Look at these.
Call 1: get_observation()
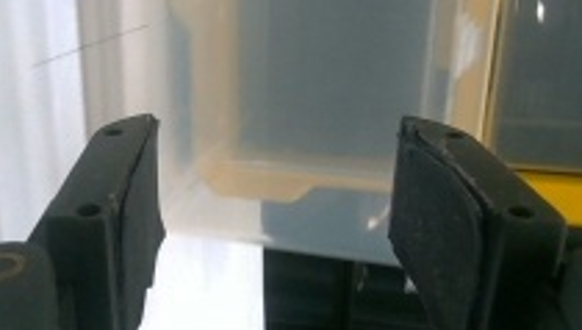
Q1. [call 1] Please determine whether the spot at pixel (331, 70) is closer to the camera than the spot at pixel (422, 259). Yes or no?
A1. No

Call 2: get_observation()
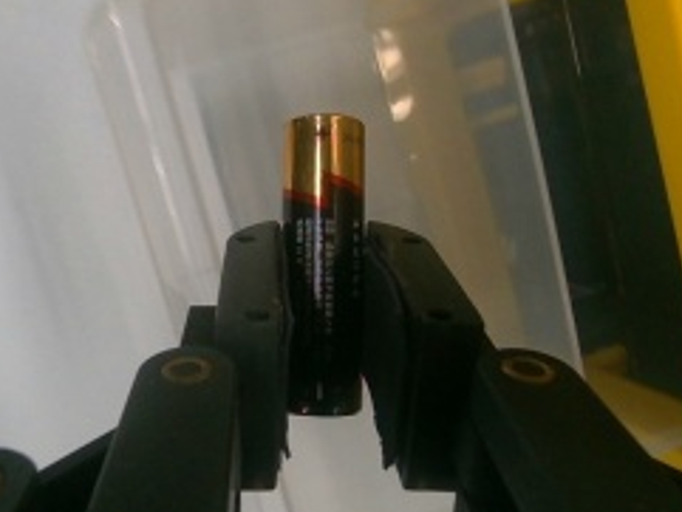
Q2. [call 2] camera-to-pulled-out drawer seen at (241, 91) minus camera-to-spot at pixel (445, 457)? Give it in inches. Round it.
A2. Roughly 5 inches farther from the camera.

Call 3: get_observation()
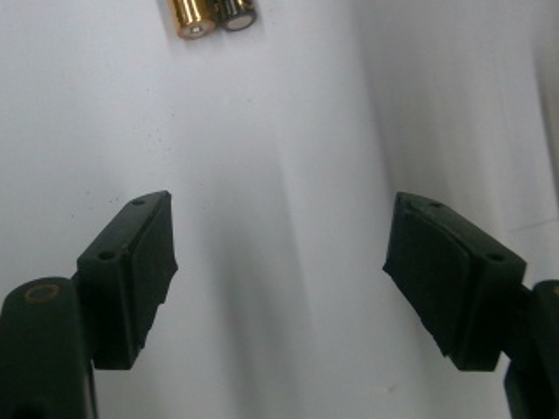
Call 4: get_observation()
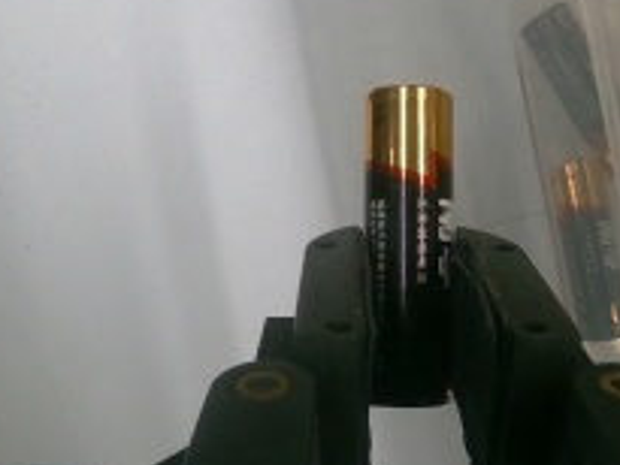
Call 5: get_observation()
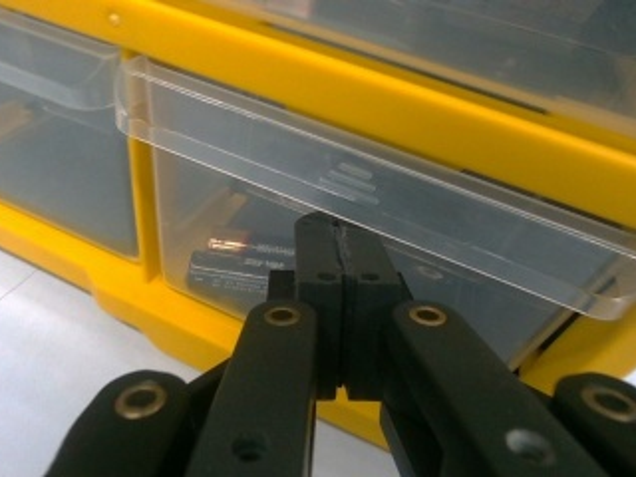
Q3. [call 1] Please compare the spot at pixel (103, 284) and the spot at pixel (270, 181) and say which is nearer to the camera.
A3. Looks like the spot at pixel (103, 284).

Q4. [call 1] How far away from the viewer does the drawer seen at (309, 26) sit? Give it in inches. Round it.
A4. Approximately 9 inches.

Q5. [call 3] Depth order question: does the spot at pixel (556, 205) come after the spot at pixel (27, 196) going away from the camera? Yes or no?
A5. Yes

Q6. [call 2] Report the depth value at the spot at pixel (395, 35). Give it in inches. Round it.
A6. Looks like 8 inches.

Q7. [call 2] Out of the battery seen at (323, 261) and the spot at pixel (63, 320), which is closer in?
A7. The battery seen at (323, 261) is closer to the camera.

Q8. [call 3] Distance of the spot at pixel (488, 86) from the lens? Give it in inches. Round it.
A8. 6 inches or so.

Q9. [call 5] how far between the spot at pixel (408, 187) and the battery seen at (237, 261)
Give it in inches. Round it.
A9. 2 inches or so.

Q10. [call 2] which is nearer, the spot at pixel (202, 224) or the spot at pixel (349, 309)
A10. Should be the spot at pixel (349, 309).

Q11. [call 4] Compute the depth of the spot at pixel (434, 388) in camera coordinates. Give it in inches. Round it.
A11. The camera is 4 inches from the spot at pixel (434, 388).

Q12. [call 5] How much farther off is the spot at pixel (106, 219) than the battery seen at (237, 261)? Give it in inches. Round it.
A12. Estimated 1 inch.

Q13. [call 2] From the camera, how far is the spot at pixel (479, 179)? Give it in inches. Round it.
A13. 8 inches or so.

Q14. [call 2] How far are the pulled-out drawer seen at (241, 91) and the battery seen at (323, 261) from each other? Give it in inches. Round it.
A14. approx 5 inches

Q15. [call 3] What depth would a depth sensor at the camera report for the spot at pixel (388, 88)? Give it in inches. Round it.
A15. It's about 6 inches away.

